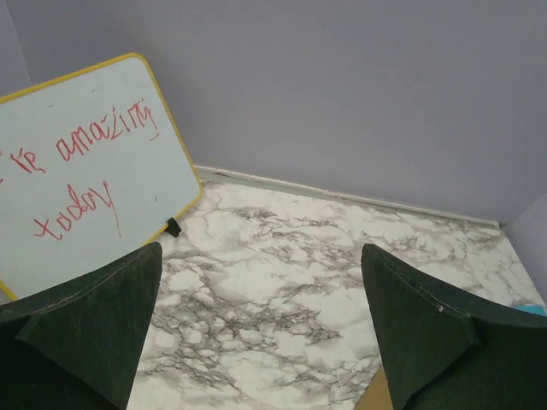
Operator: How far away does point x=411, y=123 sit from the point where this was shot?
Robot: 68 cm
Operator: I want to know how far point x=398, y=155 is from the camera.
Robot: 75 cm
Operator: Next: point x=498, y=293 or point x=350, y=301, which is closer to the camera?
Robot: Point x=350, y=301
Operator: what is distance of point x=184, y=137 to the camera
Robot: 70 cm
Operator: What's the distance to point x=340, y=130 from the camera position?
Robot: 69 cm
